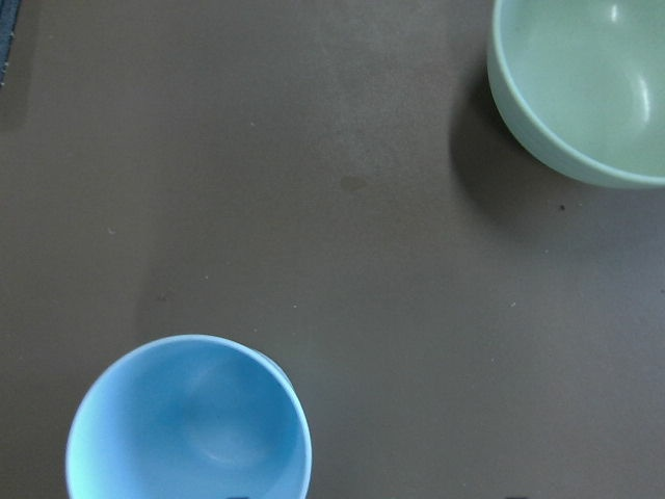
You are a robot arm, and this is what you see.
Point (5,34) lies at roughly 258 millimetres from the camera.
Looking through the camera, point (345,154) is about 255 millimetres away.
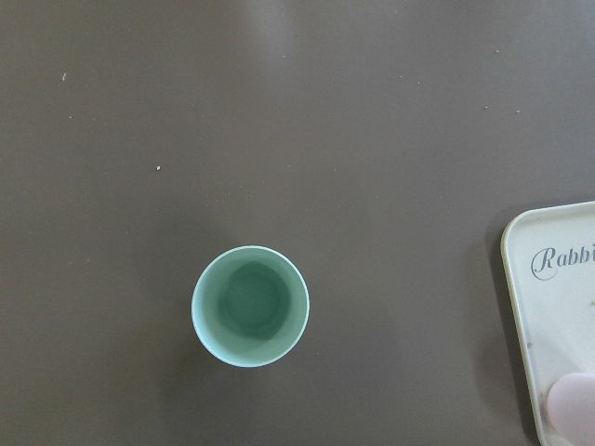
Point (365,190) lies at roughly 381 millimetres from the camera.
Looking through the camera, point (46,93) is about 366 millimetres away.
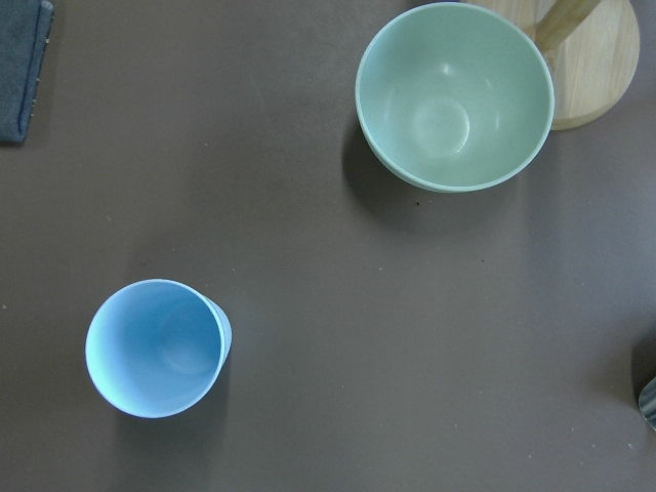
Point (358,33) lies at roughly 383 millimetres from the camera.
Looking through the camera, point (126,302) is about 287 millimetres away.
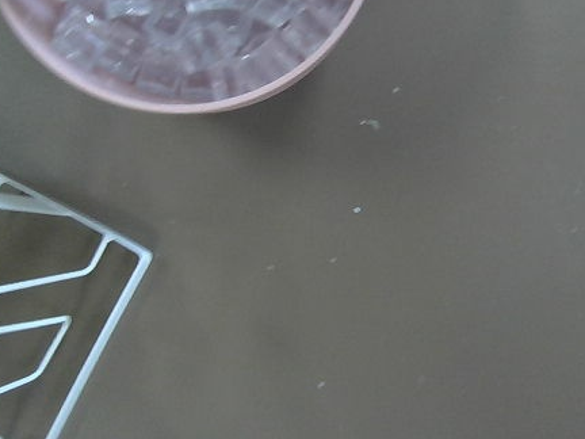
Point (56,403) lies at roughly 402 millimetres from the camera.
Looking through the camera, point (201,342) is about 394 millimetres away.
